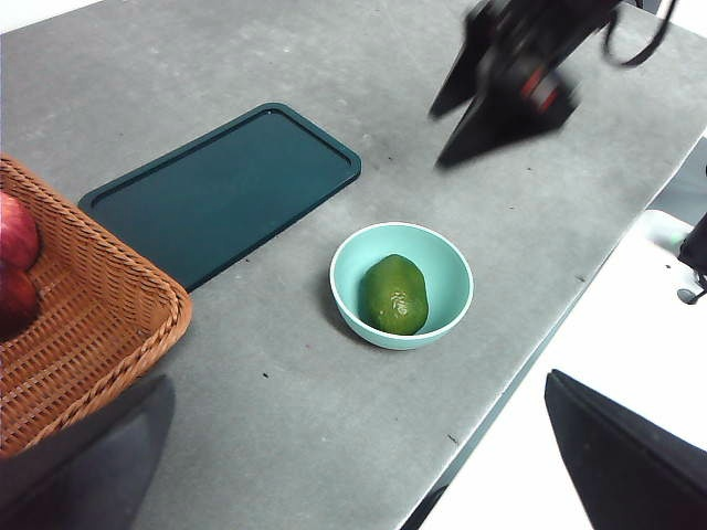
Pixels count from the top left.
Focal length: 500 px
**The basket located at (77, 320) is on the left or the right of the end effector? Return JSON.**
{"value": "left"}

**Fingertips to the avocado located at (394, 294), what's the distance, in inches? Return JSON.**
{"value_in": 11.7}

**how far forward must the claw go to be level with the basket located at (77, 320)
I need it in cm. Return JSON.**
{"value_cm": 27.3}

